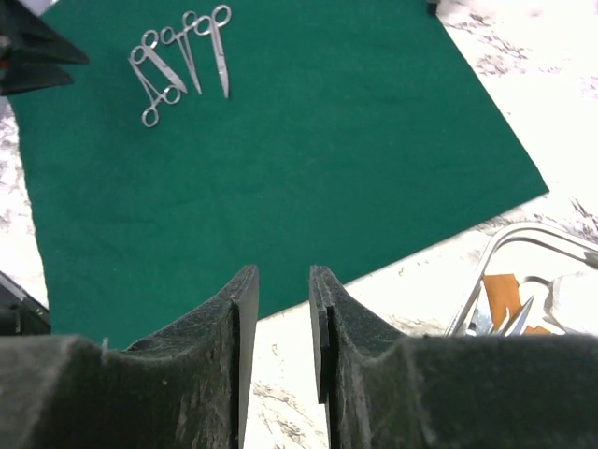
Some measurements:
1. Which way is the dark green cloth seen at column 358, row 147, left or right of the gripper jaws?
right
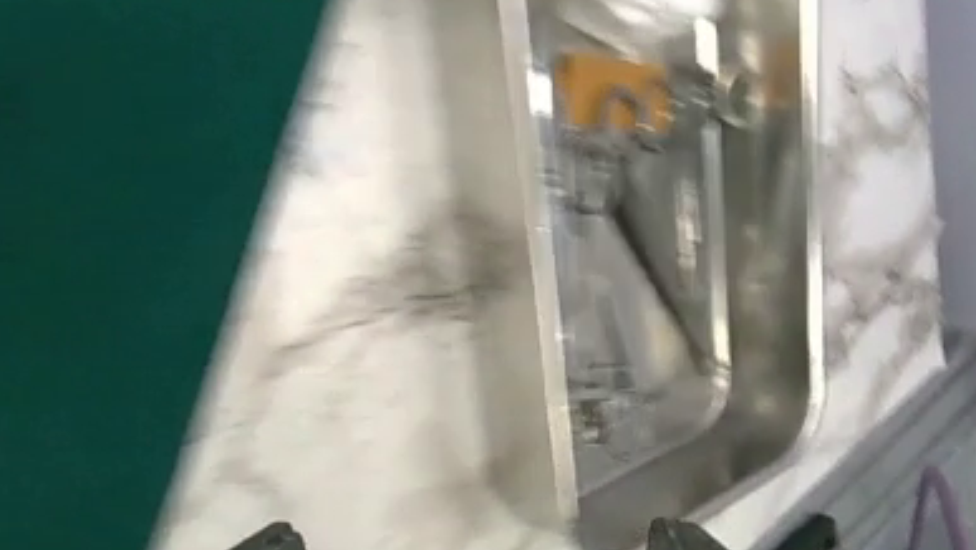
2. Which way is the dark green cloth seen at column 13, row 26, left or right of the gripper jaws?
left
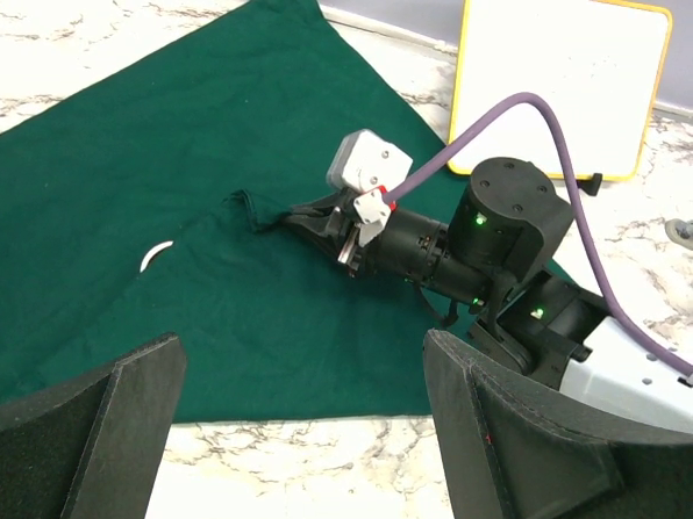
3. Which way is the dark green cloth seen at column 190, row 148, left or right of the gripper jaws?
left
